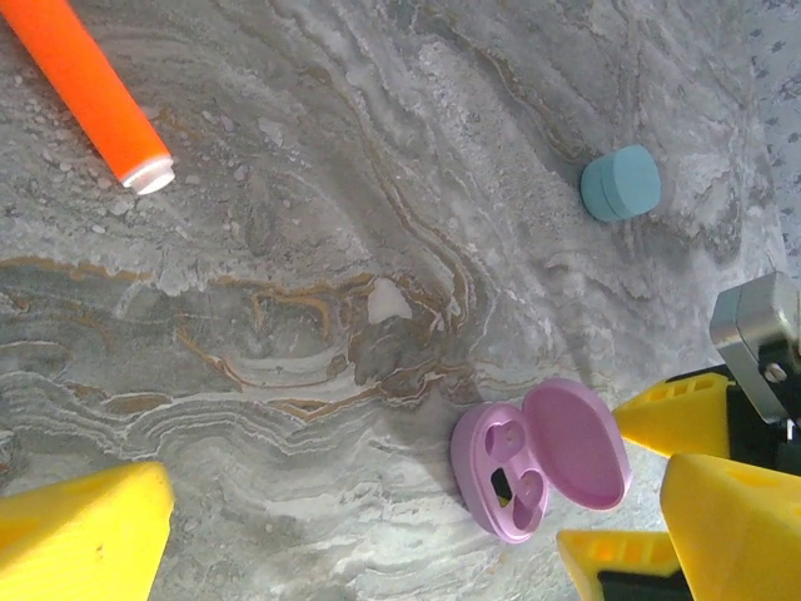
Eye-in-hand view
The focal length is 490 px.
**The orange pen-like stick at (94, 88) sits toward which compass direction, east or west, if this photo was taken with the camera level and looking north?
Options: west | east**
west

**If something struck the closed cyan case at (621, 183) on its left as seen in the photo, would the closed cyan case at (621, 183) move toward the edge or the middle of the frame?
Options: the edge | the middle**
the edge

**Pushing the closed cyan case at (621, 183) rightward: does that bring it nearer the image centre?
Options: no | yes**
no

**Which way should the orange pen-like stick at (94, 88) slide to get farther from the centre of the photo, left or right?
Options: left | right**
left

